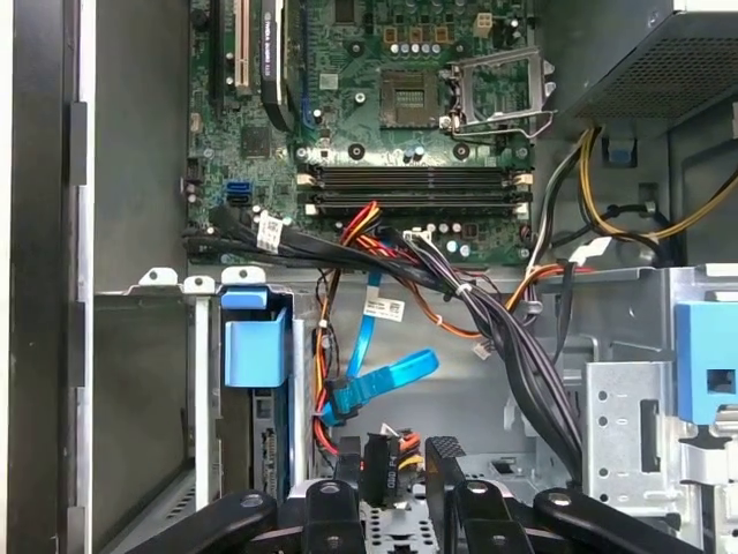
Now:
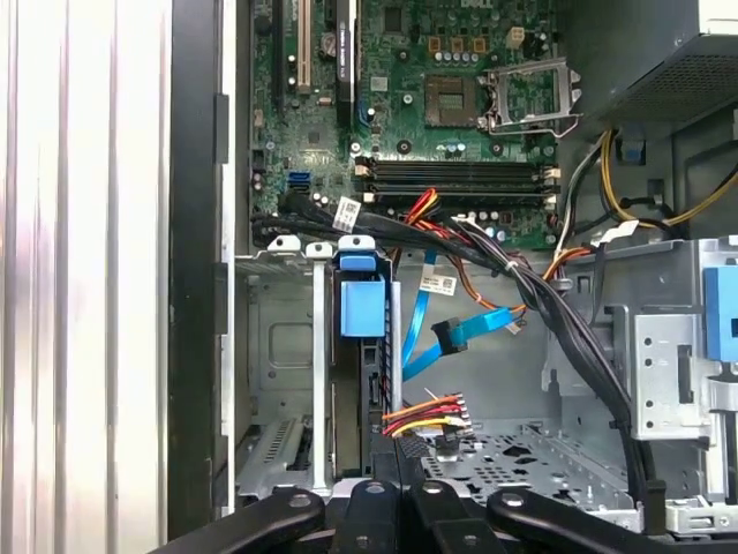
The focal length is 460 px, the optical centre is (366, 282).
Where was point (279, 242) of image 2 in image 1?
[153, 276]
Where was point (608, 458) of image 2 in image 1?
hidden
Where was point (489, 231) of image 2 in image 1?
[451, 245]
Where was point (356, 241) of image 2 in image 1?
[243, 274]
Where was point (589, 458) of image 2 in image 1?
hidden
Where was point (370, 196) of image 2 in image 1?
[312, 209]
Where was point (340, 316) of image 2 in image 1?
[225, 363]
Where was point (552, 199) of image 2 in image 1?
[522, 208]
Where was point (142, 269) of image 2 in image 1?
hidden
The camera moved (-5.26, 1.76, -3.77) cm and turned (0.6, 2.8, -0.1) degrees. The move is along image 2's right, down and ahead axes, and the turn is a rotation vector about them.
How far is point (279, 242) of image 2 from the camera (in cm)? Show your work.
Same point in image 1: (153, 276)
Lens distortion: small
With the camera's turn undone = (153, 276) rotated by (-0.6, -2.8, 0.1) degrees = (125, 280)
Shift in x = 125 - 279 = -154 px
Pixels from centre = 125 - 366 = -241 px
Depth = (focal length * move right - pixels from centre * move ahead) / shift = (460 * (-5.26) - (-241) * (-3.77)) / (-154) = (-2419.6 - 908.57) / (-154) = -3328.17 / (-154) = 21.6 cm
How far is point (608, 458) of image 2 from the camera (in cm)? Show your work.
Same point in image 1: hidden, so can't triangulate
Depth by eye ~ 30.1 cm
